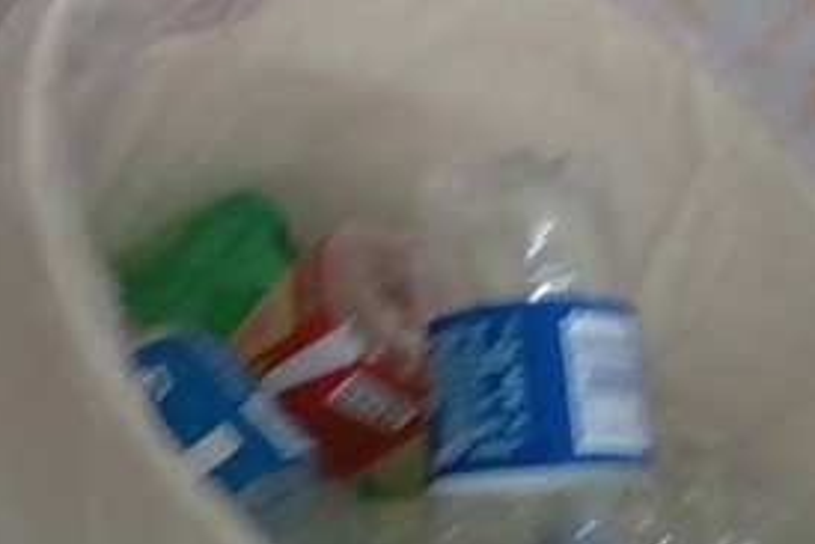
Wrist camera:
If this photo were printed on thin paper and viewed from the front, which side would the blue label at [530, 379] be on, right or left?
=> Right
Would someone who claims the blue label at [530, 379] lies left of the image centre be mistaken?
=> Yes
